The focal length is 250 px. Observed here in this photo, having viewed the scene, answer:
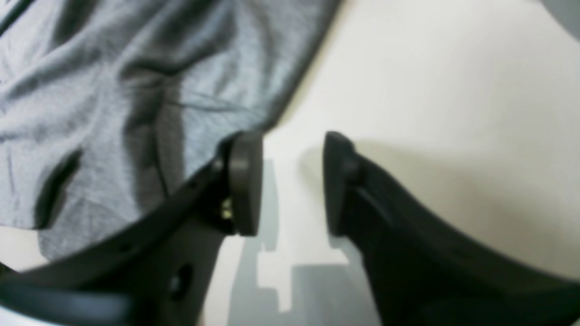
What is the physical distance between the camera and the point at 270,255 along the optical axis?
143 mm

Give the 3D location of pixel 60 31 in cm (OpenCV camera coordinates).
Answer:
(-16.7, -9.6, 17.7)

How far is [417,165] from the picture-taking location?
0.114 meters

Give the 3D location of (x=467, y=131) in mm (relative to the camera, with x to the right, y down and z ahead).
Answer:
(76, -14, 106)

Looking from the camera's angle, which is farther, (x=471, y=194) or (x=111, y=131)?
(x=111, y=131)

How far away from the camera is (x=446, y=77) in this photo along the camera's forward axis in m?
0.107

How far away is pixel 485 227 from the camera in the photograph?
10.7 cm

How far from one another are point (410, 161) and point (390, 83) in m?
0.037

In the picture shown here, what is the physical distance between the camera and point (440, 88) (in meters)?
0.108

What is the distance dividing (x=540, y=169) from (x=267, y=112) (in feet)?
0.399

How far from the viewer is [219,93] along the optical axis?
13.8 centimetres

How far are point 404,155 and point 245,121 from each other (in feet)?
0.273

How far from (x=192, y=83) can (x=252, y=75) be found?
0.127 feet

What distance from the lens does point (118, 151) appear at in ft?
0.497

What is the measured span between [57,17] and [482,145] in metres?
0.274

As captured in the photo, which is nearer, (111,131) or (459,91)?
(459,91)

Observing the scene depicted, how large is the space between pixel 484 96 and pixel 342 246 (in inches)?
3.67

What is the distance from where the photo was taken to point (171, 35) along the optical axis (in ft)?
0.470

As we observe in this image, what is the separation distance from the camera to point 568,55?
93mm

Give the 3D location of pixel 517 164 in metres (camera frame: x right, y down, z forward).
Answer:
(0.093, 0.000, 0.101)
